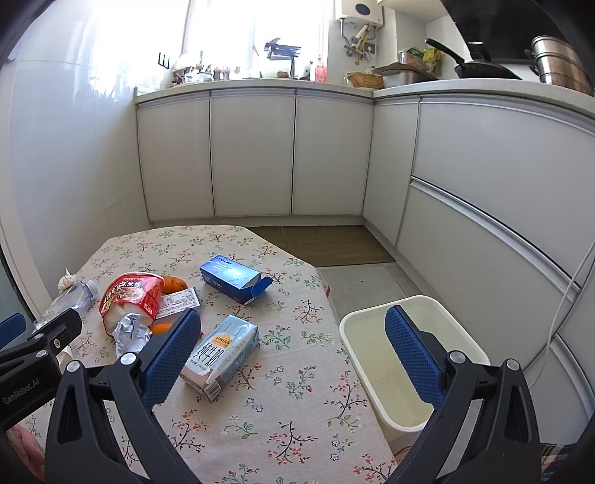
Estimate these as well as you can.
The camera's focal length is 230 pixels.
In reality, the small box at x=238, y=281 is 2.4 inches wide.
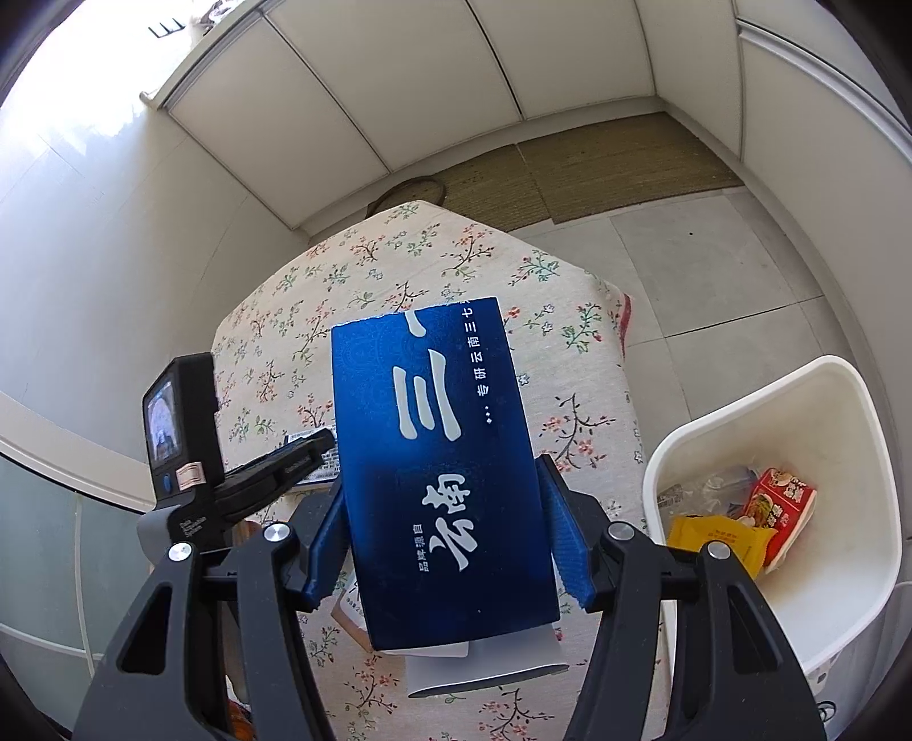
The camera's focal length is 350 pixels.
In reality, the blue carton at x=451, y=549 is 2.2 inches wide.
